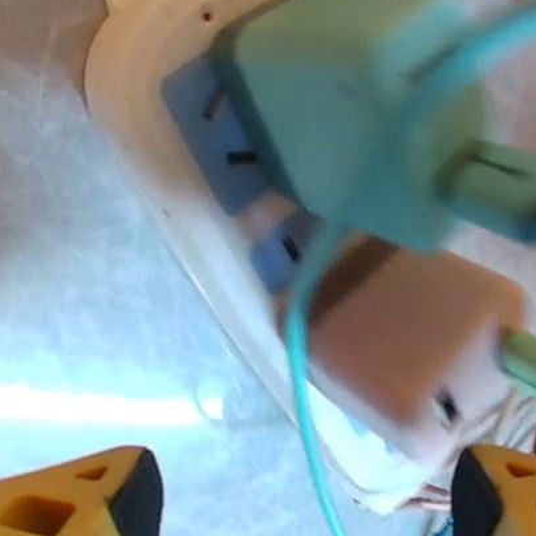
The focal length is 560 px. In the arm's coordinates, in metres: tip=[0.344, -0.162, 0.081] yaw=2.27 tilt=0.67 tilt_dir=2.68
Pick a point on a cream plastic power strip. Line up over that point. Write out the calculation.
Cream plastic power strip: pixel (167, 5)
Going straight down, the gripper lands at: (154, 318)
Offset right in the image ≈ -0.004 m
Offset up in the image ≈ 0.078 m
Image right, in the arm's axes = (cos(yaw), sin(yaw)) = (cos(2.27), sin(2.27)) = (-0.644, 0.765)
Image up, in the arm's axes = (-sin(yaw), cos(yaw)) = (-0.765, -0.644)
Move = offset right · image right + offset up · image up = -0.004 · (-0.644, 0.765) + 0.078 · (-0.765, -0.644) = (-0.057, -0.053) m
Target = tip + move = (0.344, -0.162) + (-0.057, -0.053) = (0.287, -0.215) m
Distance to move = √((-0.057)² + (-0.053)²) = 0.078 m
Lined up already (within 0.02 m)? 0.078 ≥ 0.02, so no
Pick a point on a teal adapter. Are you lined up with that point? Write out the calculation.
Teal adapter: pixel (319, 68)
Going straight down, the gripper lands at: (154, 318)
Offset right in the image ≈ 0.006 m
Offset up in the image ≈ 0.066 m
Image right, in the arm's axes = (cos(yaw), sin(yaw)) = (cos(2.27), sin(2.27)) = (-0.644, 0.765)
Image up, in the arm's axes = (-sin(yaw), cos(yaw)) = (-0.765, -0.644)
Move = offset right · image right + offset up · image up = 0.006 · (-0.644, 0.765) + 0.066 · (-0.765, -0.644) = (-0.054, -0.038) m
Target = tip + move = (0.344, -0.162) + (-0.054, -0.038) = (0.290, -0.200) m
Distance to move = √((-0.054)² + (-0.038)²) = 0.066 m
Lined up (within 0.02 m)? 0.066 ≥ 0.02, so no
